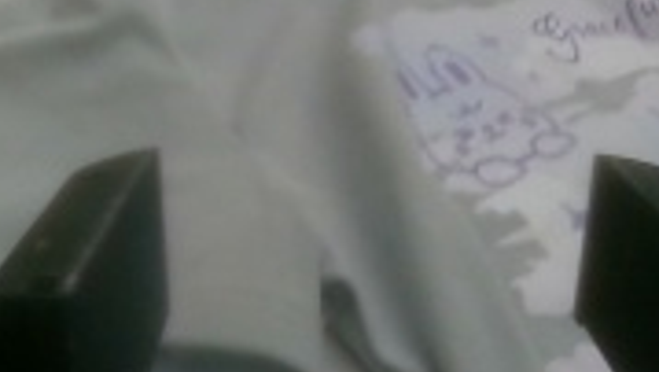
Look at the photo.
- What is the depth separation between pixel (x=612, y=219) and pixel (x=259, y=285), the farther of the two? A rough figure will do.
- 102 mm
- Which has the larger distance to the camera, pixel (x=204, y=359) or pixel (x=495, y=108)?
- pixel (x=495, y=108)
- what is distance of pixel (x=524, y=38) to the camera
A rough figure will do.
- 348 mm
